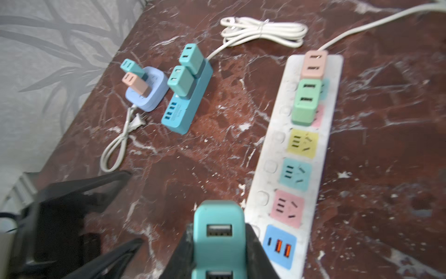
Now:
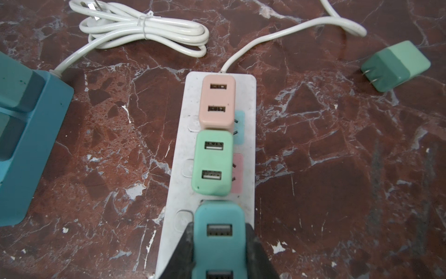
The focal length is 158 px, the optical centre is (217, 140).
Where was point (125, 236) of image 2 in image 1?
[236, 148]
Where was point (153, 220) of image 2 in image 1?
[254, 143]
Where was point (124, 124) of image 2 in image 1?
[240, 89]
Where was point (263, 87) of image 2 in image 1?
[349, 67]
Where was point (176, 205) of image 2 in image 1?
[274, 129]
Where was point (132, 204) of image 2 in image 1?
[242, 133]
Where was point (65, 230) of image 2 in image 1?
[205, 140]
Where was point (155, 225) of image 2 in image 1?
[255, 146]
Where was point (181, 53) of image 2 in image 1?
[283, 46]
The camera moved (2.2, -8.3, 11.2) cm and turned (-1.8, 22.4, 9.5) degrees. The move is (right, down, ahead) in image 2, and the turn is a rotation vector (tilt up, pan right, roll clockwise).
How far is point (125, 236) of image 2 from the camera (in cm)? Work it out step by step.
Match in image 1: (236, 148)
Lens distortion: small, but non-square pixels can throw off triangulation
Depth ≈ 16.1 cm
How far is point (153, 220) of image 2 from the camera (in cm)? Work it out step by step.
Match in image 1: (254, 143)
Lens distortion: small, but non-square pixels can throw off triangulation
Depth ≈ 16.5 cm
